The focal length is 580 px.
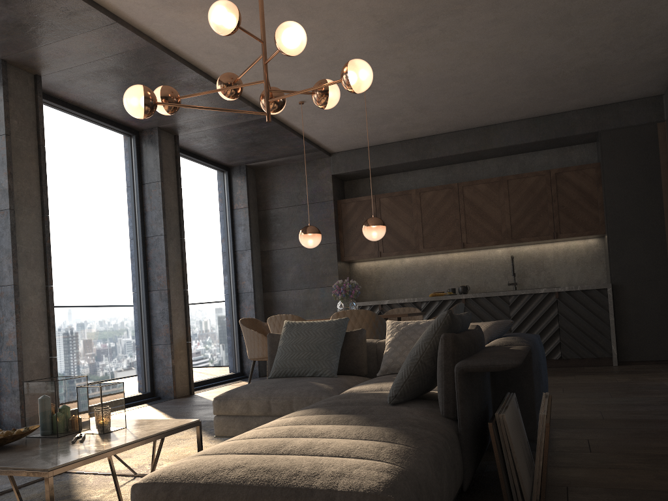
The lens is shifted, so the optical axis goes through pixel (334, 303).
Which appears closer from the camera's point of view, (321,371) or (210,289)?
(321,371)

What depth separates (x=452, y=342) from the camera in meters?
2.36

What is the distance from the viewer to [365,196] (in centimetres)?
799

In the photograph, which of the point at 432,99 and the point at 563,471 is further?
the point at 432,99

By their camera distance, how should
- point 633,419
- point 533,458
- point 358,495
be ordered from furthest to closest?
point 633,419 > point 533,458 > point 358,495

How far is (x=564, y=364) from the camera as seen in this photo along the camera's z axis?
6.86 metres

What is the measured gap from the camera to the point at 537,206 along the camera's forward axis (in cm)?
717

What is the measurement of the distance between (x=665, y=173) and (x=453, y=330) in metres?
5.35

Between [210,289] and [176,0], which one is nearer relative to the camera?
[176,0]

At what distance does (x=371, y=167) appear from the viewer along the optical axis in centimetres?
781

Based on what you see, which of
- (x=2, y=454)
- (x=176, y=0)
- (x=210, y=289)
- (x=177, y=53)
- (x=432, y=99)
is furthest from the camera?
(x=210, y=289)

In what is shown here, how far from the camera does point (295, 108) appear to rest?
245 inches

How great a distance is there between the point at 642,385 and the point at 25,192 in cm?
550

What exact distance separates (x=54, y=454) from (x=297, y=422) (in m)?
0.97

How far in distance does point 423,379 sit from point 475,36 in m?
3.53

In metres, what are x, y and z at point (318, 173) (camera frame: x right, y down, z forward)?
(-0.22, -1.82, 8.09)

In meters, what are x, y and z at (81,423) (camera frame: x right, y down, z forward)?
(-1.18, 0.56, 2.69)

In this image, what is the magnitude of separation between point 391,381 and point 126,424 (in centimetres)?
150

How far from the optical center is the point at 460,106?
21.3ft

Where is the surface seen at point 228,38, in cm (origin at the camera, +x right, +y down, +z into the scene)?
(-84, -211, 460)

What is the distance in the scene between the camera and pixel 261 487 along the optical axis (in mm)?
1599

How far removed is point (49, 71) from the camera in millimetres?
4855

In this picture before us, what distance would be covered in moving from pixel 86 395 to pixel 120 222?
3.86 metres
